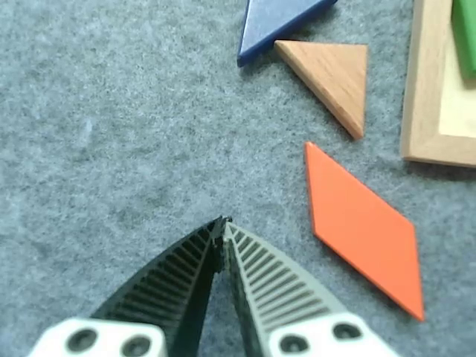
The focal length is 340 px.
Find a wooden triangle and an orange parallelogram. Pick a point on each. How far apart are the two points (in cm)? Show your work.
Wooden triangle: at (331, 70), depth ≈ 12.4 cm
Orange parallelogram: at (364, 230), depth ≈ 12.0 cm
Offset across the image ≈ 5.9 cm
Depth offset = 12.4 - 12.0 = 0.4 cm
Distance = sqrt(offset across the image^2 + depth offset^2) = sqrt(5.9^2 + 0.4^2) = 5.9 cm
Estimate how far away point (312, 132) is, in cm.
13.2
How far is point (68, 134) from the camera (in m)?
0.14
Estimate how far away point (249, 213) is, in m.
0.13
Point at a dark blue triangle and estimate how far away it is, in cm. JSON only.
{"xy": [278, 18], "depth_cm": 12.5}
